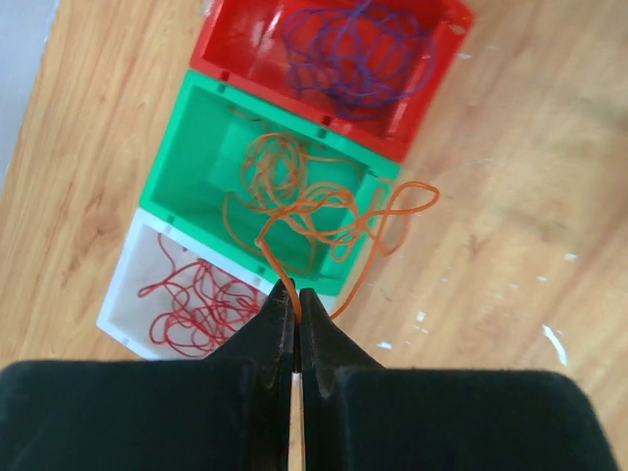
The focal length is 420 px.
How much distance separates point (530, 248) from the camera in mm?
345

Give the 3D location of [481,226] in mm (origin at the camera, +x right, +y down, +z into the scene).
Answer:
(138, -8, 354)

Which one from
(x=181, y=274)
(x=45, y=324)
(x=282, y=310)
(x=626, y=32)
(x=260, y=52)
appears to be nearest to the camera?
(x=282, y=310)

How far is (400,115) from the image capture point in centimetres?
31.9

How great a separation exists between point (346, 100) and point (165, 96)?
0.19 metres

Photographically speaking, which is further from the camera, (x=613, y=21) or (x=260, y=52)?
(x=260, y=52)

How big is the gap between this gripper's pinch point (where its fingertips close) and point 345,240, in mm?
199

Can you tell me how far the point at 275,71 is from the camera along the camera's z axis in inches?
15.27

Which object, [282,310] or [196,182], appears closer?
[282,310]

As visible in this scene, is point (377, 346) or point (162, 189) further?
point (377, 346)

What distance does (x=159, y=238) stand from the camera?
38.0cm

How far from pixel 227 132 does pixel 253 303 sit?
16.7 cm

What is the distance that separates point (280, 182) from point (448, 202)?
0.493 feet

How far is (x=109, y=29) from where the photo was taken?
43.8cm

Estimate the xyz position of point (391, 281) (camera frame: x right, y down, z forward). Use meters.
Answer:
(0.068, 0.040, 0.378)

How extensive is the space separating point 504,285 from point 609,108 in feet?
0.50

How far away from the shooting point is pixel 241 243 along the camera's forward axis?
336 millimetres

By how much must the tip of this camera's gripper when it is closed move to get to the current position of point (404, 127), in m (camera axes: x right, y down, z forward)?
(0.074, -0.102, 0.175)

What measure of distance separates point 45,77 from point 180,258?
0.27m

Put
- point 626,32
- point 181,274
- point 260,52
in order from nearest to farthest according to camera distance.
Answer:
1. point 626,32
2. point 260,52
3. point 181,274

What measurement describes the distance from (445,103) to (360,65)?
7.9 centimetres

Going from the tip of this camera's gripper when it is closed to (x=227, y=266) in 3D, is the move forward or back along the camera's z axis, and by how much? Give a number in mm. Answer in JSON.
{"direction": "forward", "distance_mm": 184}

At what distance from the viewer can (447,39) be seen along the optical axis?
0.31 m

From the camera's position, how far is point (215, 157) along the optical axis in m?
0.41

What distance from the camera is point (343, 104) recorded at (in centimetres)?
37.1

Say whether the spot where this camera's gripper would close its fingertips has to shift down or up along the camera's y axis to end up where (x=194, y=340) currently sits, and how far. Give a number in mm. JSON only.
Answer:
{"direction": "down", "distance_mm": 78}

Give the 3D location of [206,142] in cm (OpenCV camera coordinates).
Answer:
(-9.8, -8.4, 38.3)
